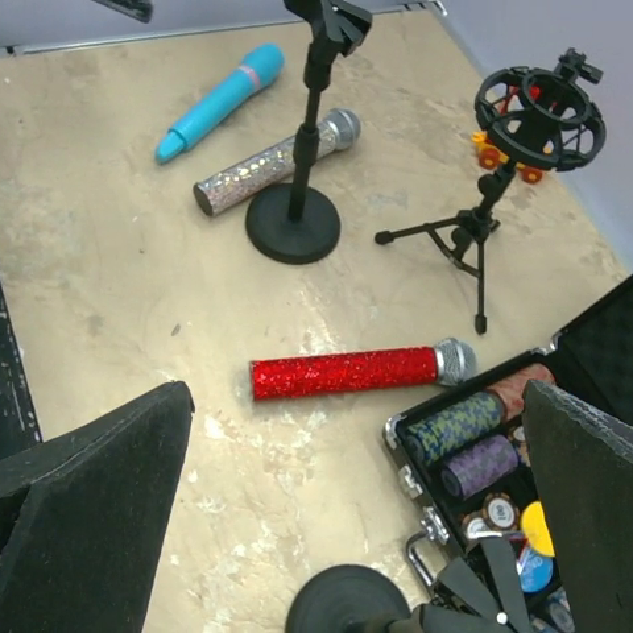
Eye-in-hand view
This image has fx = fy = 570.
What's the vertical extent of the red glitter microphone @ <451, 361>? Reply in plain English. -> It stands 48 mm high.
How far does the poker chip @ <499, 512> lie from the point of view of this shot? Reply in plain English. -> Close to 540 mm.
